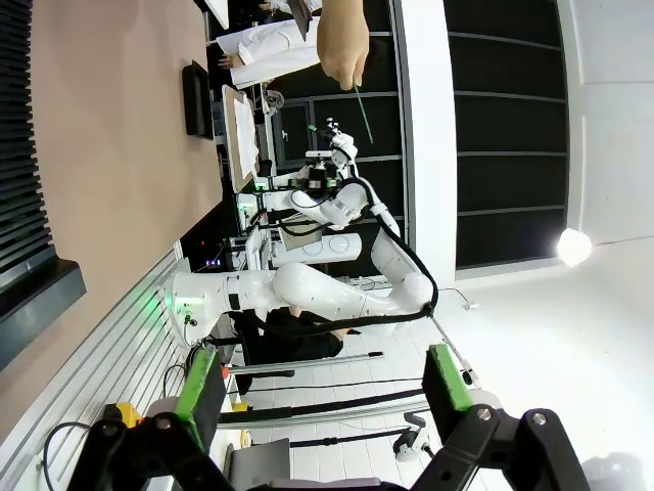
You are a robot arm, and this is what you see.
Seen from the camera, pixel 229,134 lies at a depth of 1.83 metres.
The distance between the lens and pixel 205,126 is 0.88 metres.
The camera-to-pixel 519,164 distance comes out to 4.92 metres.
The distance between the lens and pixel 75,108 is 0.33 metres.
